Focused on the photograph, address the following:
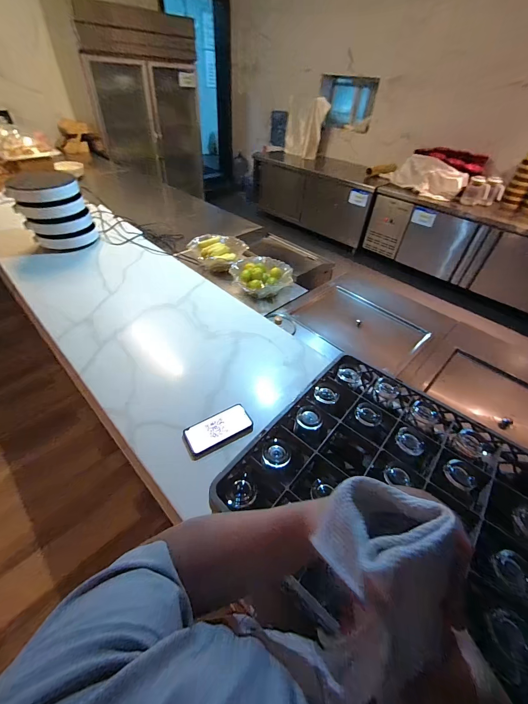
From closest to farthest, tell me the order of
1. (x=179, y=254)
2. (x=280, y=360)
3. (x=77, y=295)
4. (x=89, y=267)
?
1. (x=280, y=360)
2. (x=77, y=295)
3. (x=89, y=267)
4. (x=179, y=254)

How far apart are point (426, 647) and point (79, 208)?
1839 millimetres

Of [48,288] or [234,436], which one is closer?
[234,436]

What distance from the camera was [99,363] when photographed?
0.87 m

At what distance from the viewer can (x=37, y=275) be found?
50.07 inches

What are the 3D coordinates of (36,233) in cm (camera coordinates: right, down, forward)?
(-108.4, -56.3, 138.0)

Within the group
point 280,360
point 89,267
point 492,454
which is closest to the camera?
point 492,454

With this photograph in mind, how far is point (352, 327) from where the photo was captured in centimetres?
133.5

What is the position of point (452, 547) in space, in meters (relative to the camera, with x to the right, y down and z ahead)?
(0.135, 0.140, 0.209)

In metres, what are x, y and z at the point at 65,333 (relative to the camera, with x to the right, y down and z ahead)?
(-0.653, -0.060, 0.956)

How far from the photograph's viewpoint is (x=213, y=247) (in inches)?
61.30

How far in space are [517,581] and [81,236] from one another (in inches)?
75.89

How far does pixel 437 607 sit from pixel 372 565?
7.0 centimetres

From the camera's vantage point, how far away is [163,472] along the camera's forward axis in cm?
64.9

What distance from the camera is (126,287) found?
3.955ft

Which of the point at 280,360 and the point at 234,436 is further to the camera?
the point at 280,360

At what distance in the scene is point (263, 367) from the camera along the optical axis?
2.949ft

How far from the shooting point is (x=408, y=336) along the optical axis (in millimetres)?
1269

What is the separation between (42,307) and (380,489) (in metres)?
1.22

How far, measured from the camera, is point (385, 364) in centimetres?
121.4

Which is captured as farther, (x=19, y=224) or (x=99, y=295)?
(x=19, y=224)

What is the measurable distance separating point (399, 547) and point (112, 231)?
1795mm

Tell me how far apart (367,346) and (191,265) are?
3.347 feet
